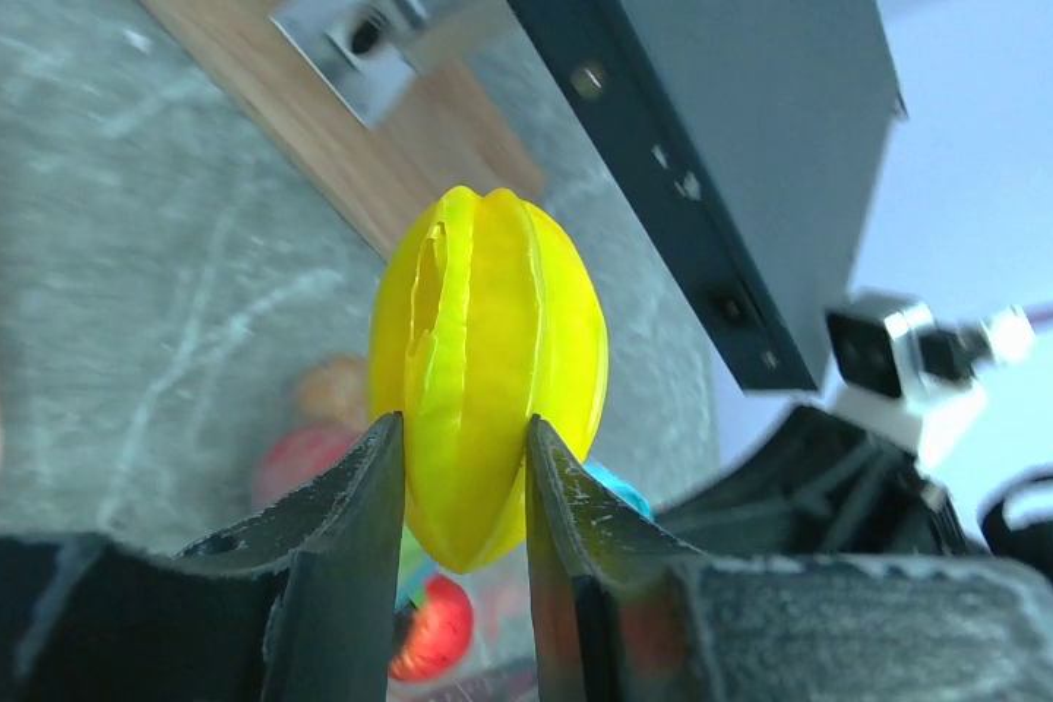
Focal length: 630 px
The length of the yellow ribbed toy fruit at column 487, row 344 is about 90 millimeters.
